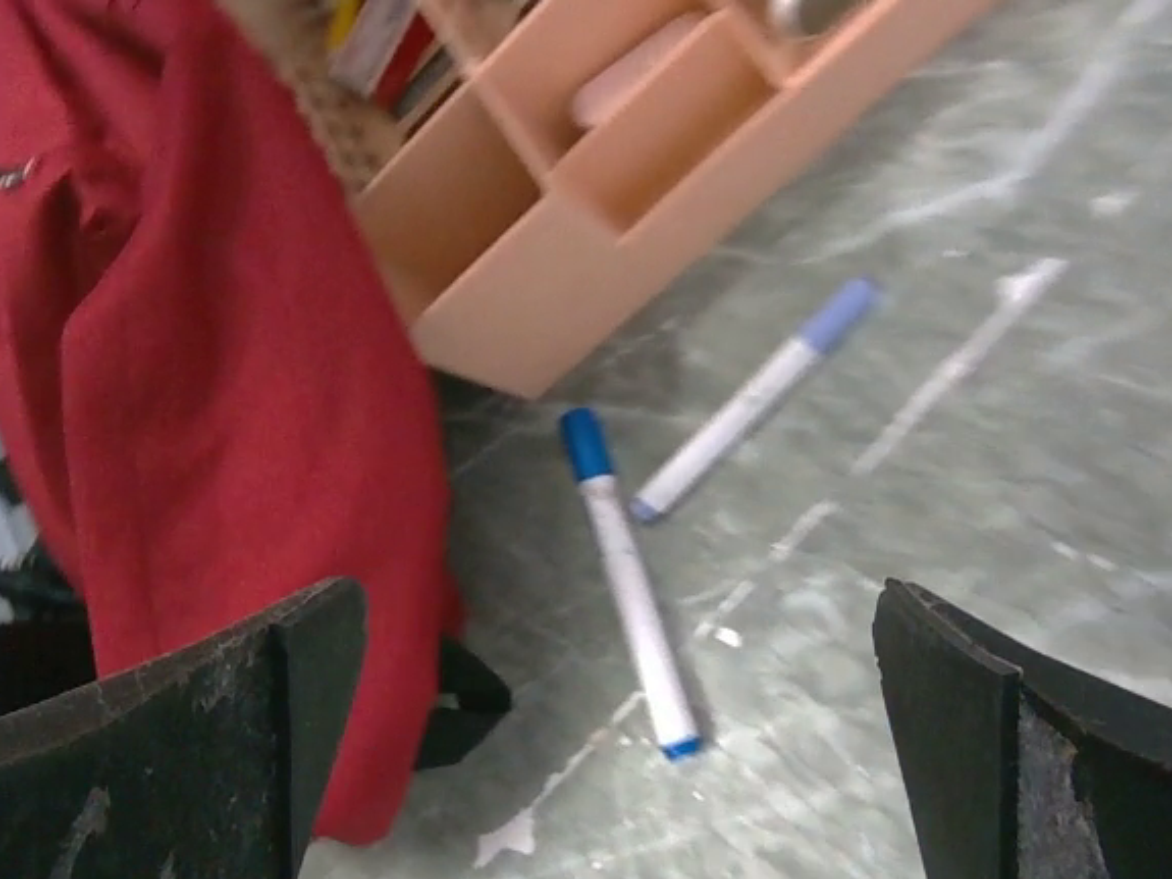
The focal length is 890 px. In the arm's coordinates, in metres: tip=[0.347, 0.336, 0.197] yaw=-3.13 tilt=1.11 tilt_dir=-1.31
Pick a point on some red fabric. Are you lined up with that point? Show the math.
Red fabric: pixel (178, 337)
Where the gripper would land if lowered vertically: (874, 624)
Gap right in the picture ≈ -0.160 m
Gap up in the picture ≈ 0.080 m
Picture right, in the arm's axes = (cos(yaw), sin(yaw)) = (cos(-3.13), sin(-3.13)) = (-1.000, -0.012)
Picture up, in the arm's axes = (-sin(yaw), cos(yaw)) = (0.012, -1.000)
Move = gap right · picture right + gap up · picture up = -0.160 · (-1.000, -0.012) + 0.080 · (0.012, -1.000) = (0.161, -0.078) m
Goal = tip + move = (0.347, 0.336) + (0.161, -0.078) = (0.508, 0.258) m
Distance to move = √(0.161² + (-0.078)²) = 0.179 m
Lined up (within 0.02 m)? 0.179 ≥ 0.02, so no
